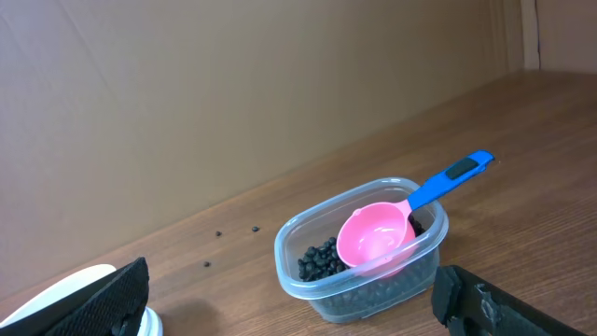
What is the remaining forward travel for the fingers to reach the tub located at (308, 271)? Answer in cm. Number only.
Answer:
16.8
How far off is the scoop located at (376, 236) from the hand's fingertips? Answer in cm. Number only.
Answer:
22.0
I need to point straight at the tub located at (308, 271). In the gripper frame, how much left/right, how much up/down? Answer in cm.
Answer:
1.2 right; 15.6 down
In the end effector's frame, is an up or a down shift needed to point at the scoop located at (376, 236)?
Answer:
down
